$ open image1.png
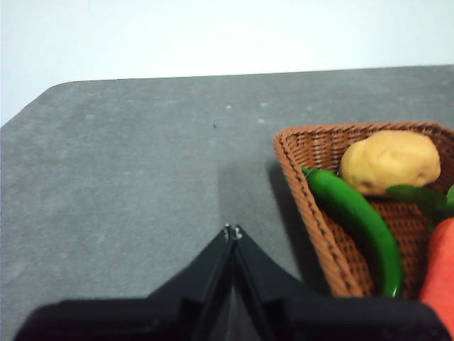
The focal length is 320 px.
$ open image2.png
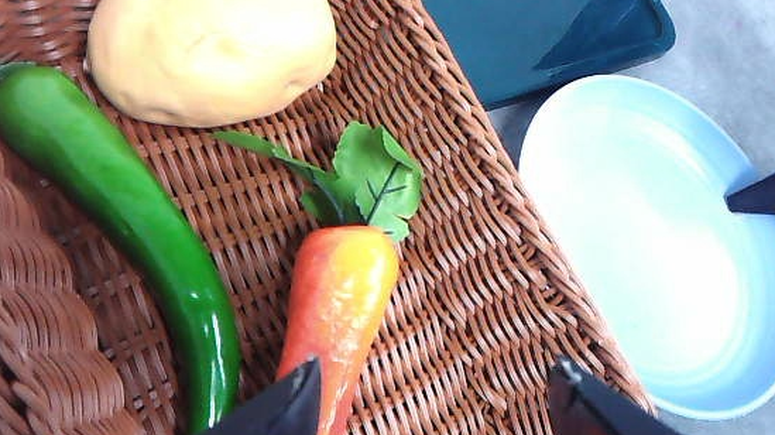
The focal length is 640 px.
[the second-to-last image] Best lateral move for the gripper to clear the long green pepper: left.
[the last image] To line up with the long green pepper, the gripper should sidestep left.
